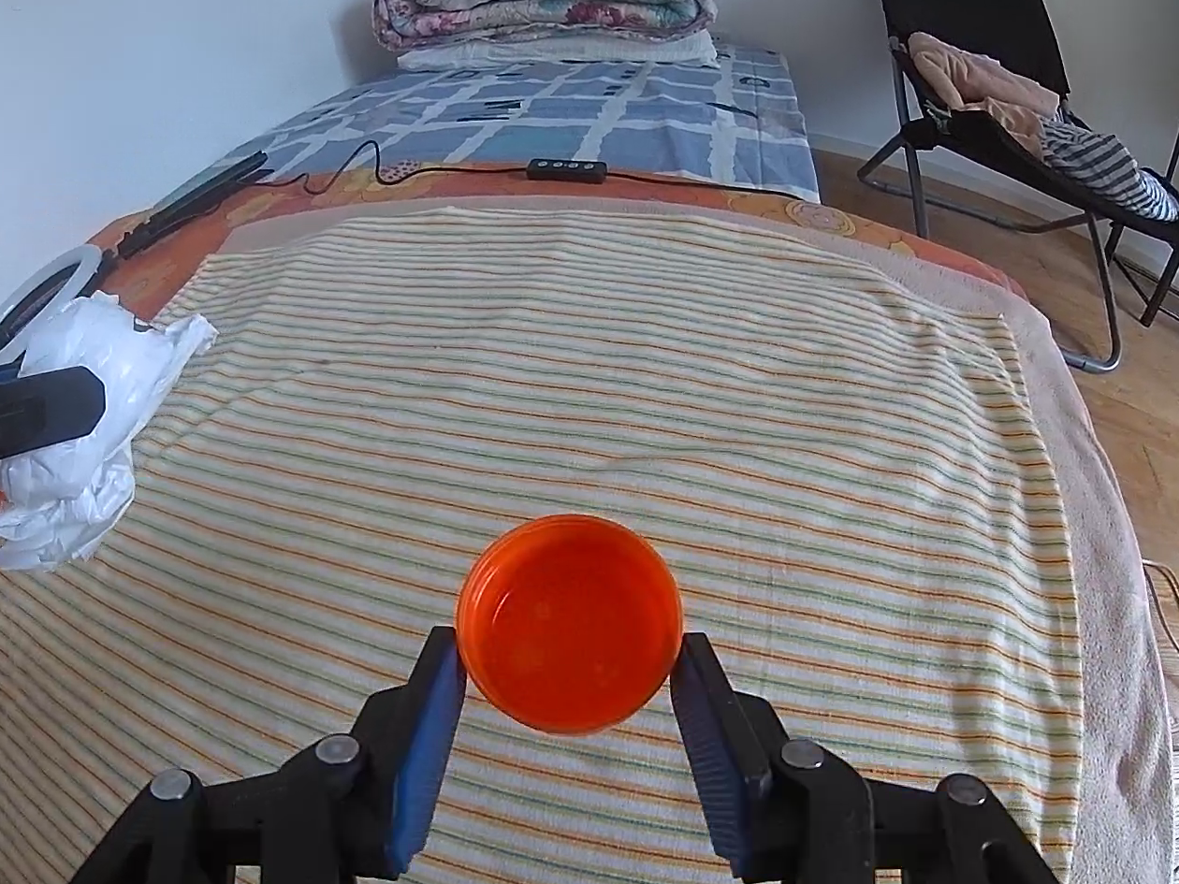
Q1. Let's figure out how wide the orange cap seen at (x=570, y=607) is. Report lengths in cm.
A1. roughly 4.6 centimeters

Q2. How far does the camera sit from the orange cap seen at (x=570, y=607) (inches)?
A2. roughly 4.8 inches

